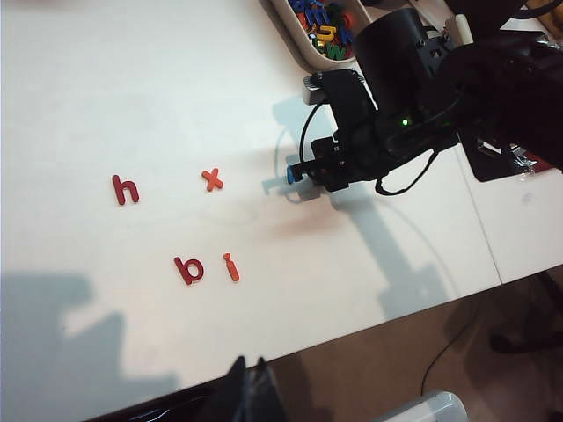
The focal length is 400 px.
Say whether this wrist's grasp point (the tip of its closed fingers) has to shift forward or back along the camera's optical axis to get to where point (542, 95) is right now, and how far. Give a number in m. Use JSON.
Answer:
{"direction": "forward", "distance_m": 0.144}

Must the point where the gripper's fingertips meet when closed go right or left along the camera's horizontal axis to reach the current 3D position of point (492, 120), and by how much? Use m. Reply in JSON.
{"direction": "right", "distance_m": 0.144}

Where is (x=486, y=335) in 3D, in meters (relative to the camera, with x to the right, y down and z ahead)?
(0.769, 0.480, 1.562)

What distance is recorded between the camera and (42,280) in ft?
1.221

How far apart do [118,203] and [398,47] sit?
1.008ft

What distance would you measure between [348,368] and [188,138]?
1.067 m

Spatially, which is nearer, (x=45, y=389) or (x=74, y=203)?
(x=45, y=389)

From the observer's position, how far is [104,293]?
1.278 ft

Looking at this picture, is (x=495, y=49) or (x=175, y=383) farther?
(x=175, y=383)

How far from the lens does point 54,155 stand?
0.406 metres

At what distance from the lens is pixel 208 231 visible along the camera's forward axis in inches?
17.59

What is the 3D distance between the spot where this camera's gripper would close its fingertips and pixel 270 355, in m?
0.361

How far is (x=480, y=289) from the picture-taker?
58.1 centimetres

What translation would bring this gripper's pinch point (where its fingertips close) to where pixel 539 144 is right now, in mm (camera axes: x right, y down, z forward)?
(166, -80, 156)

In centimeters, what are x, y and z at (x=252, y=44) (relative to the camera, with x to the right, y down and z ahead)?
(-5.0, -22.7, 54.2)

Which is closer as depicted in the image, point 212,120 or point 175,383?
point 175,383

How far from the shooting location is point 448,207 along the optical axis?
602mm

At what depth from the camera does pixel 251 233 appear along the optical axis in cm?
46.7

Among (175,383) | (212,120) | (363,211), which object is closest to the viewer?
(175,383)

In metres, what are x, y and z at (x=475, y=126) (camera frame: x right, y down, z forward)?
(0.131, -0.060, 0.281)

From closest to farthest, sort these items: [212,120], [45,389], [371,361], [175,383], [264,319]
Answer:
[45,389] < [175,383] < [264,319] < [212,120] < [371,361]

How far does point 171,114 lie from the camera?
0.468m

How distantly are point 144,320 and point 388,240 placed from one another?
1.052 ft

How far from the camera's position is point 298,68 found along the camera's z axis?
0.563 meters

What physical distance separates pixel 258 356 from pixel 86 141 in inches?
11.50

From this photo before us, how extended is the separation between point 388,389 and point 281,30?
1.191m

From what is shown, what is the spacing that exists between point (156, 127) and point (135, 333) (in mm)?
226
